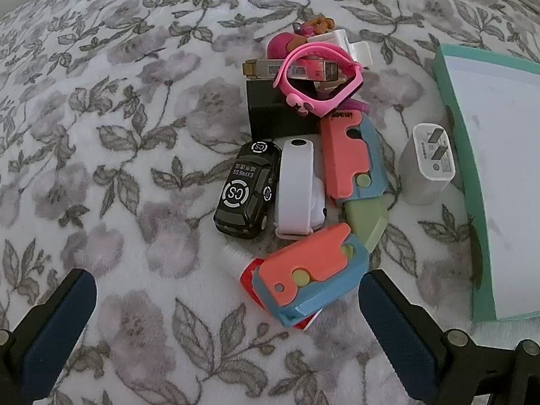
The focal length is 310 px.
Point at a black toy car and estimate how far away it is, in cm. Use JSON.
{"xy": [246, 196], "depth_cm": 19.3}
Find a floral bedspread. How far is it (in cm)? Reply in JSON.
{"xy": [75, 164], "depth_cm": 27.1}
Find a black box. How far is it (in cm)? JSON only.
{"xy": [270, 114], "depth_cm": 21.5}
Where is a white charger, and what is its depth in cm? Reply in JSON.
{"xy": [427, 164], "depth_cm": 16.1}
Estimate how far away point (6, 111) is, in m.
0.351
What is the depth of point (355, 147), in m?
0.199
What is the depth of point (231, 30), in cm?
31.2
